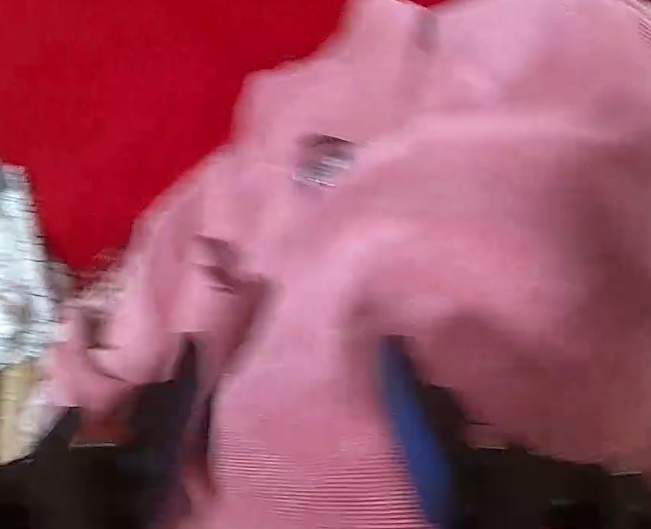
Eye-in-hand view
Distance of the spot at 152,214 from the lens in centimeters?

57.6 centimetres

Which lies at the greater depth: the spot at 27,211 or the spot at 225,168?

The spot at 27,211

Depth to the spot at 443,87, please. Measure in centimeters.

20.5 centimetres

Using depth, how far is the spot at 191,121 from the spot at 27,211 in centimeters?

46.3 centimetres

Estimate the distance between the camera and the spot at 174,20. Measure in centimeters.

41.0 centimetres

